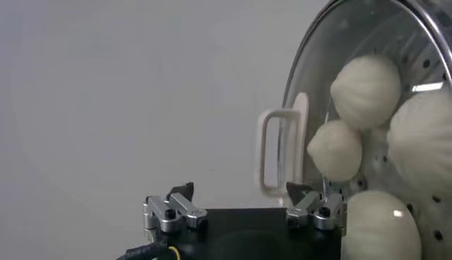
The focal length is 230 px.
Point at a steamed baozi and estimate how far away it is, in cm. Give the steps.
Position in the image: (366, 87)
Endpoints: (346, 122), (388, 59)
Apparent span = √((388 - 346)² + (122 - 59)²) = 76 px
Real span ≈ 7.4 cm
Depth = focal length · real span / apparent span = 230 · 7.4 / 76 = 22.4 cm
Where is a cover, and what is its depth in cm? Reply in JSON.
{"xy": [311, 57], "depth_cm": 30.1}
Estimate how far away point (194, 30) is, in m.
0.513
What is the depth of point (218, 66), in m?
0.521
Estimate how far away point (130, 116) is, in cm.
53.0
